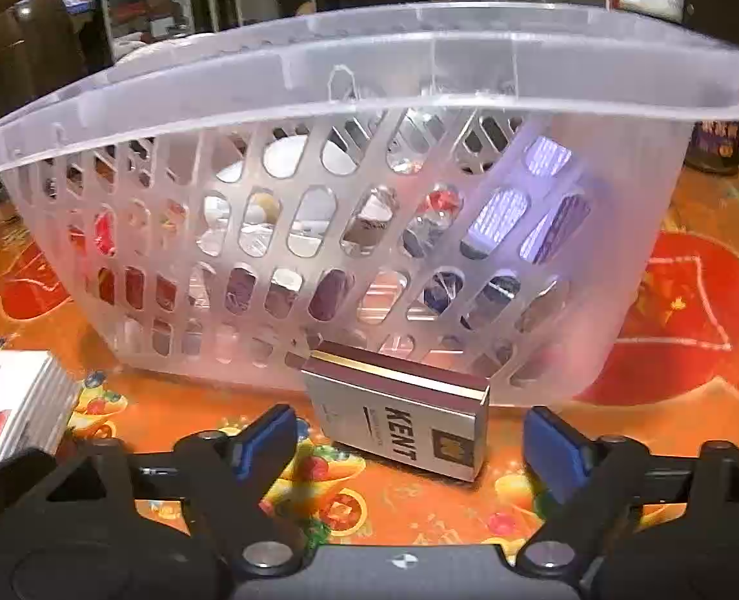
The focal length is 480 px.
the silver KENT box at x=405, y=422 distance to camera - 136 millimeters
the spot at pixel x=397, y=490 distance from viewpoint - 151 millimeters
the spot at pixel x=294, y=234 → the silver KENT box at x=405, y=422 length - 62 millimeters
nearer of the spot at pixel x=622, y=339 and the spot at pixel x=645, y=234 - the spot at pixel x=645, y=234
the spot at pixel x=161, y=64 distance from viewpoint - 255 millimeters
